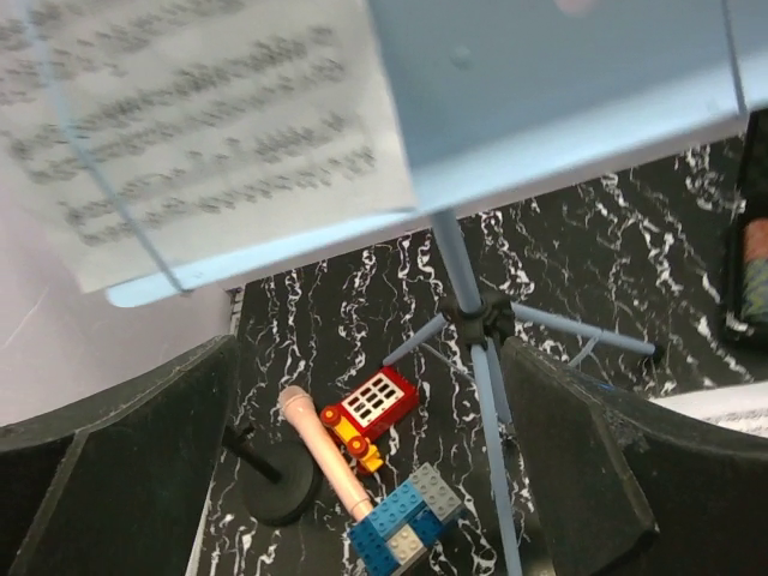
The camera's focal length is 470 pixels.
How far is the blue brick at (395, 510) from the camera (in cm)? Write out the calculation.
Physical size ≈ 6.6 cm
Edge pixels: (375, 528), (418, 491)
Apparent size = √((418 - 375)² + (528 - 491)²) = 57 px
Depth = focal length · physical size / apparent size = 470 · 6.6 / 57 = 54.4 cm
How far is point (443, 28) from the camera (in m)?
0.210
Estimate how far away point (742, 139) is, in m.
0.775
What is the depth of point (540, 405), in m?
0.114
